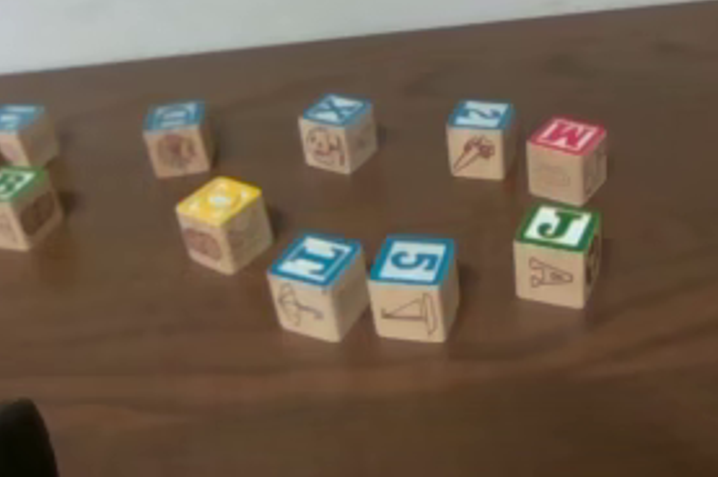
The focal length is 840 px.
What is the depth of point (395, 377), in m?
0.329
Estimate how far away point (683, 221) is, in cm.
39.8
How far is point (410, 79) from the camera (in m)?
0.552
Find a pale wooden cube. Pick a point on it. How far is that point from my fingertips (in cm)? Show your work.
Where the fingertips would meet: at (458, 470), depth ≈ 9.5 cm
Pale wooden cube: at (224, 221), depth ≈ 37.6 cm
Ahead = object depth − fingertip depth = 37.6 − 9.5 = 28.1 cm
Right of the fingertips ≈ -10.5 cm
Down from the fingertips ≈ -0.8 cm
Straight-line distance = √(ahead² + right² + down²) = √(28.1² + (-10.5)² + (-0.8)²) = 30.0 cm
